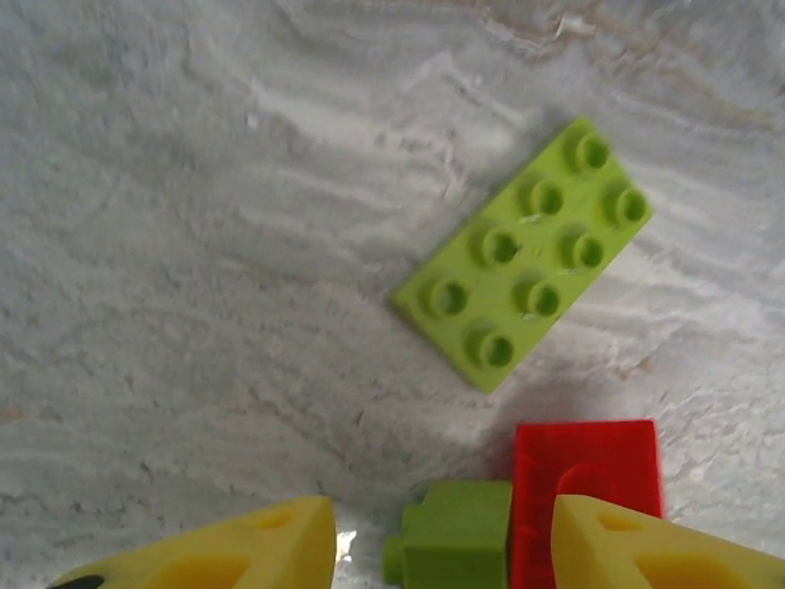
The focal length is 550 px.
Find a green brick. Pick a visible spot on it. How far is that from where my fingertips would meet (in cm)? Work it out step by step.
Where the fingertips would meet: pixel (443, 525), depth ≈ 9.3 cm
Green brick: pixel (488, 295), depth ≈ 12.3 cm
Ahead = object depth - fingertip depth = 12.3 - 9.3 = 3.0 cm
Right of the fingertips ≈ 1.1 cm
Down from the fingertips ≈ -4.1 cm
Straight-line distance = √(ahead² + right² + down²) = √(3.0² + 1.1² + (-4.1)²) = 5.2 cm
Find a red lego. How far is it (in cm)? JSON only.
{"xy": [602, 459], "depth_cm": 12.2}
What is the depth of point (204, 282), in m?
0.11
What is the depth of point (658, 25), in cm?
14.5
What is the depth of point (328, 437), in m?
0.12
